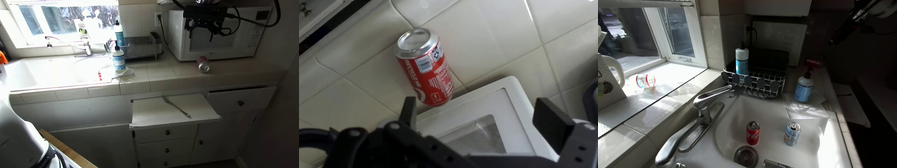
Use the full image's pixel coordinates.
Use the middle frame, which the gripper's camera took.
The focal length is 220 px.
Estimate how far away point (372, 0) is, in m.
0.350
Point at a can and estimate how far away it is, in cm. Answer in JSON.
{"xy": [429, 74], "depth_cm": 29.6}
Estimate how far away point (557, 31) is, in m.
0.355
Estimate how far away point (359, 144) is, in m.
0.099
